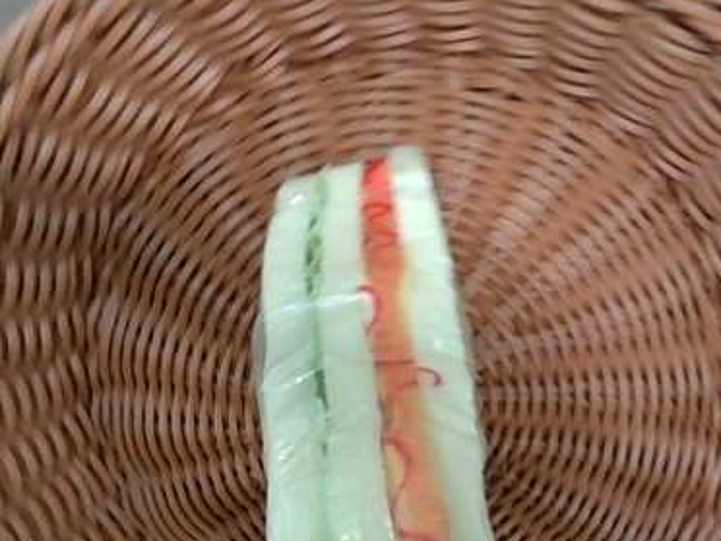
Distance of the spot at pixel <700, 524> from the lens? 23.8 cm
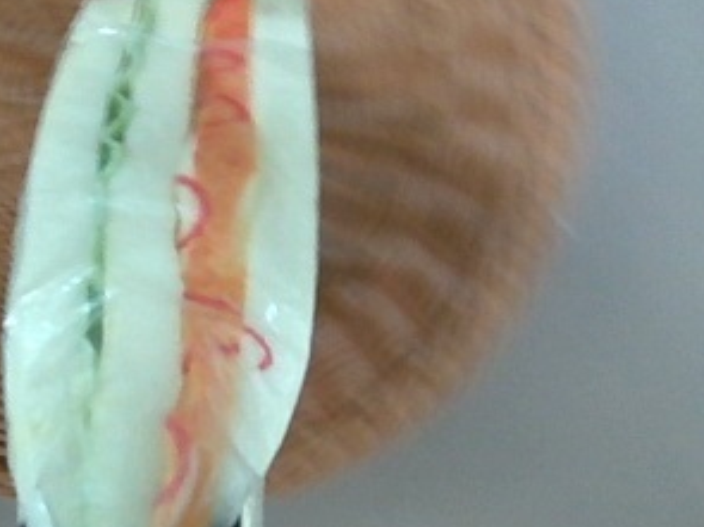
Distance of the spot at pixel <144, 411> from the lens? 12.7 cm
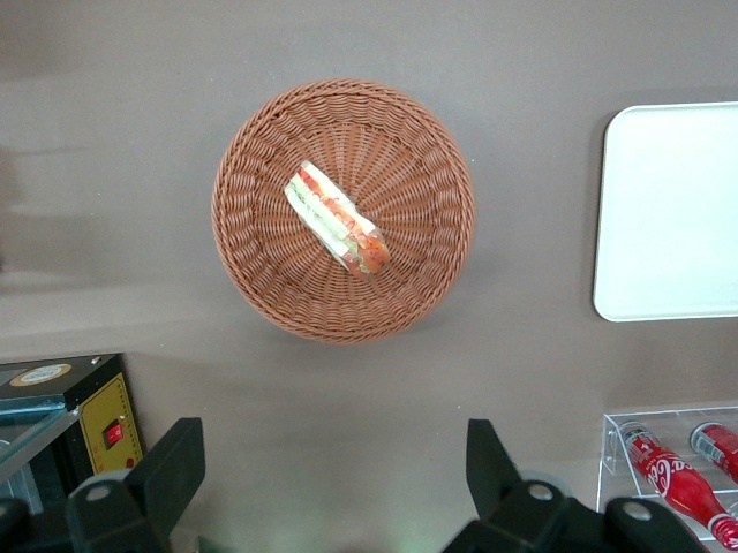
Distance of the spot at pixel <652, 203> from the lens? 54.8 cm
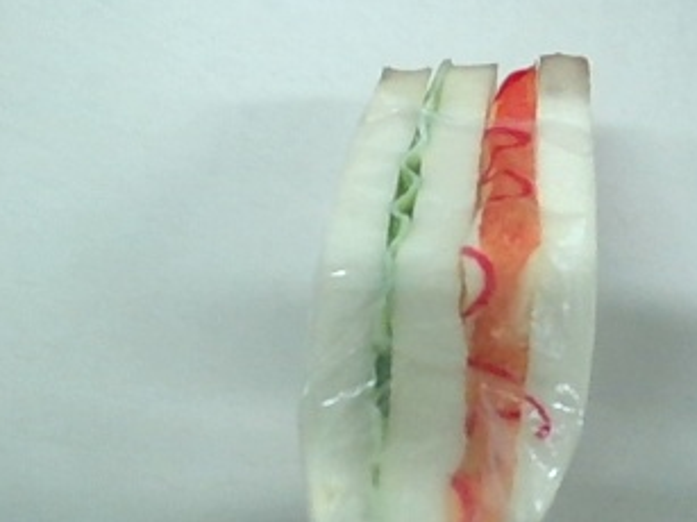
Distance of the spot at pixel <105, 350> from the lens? 26.5 cm
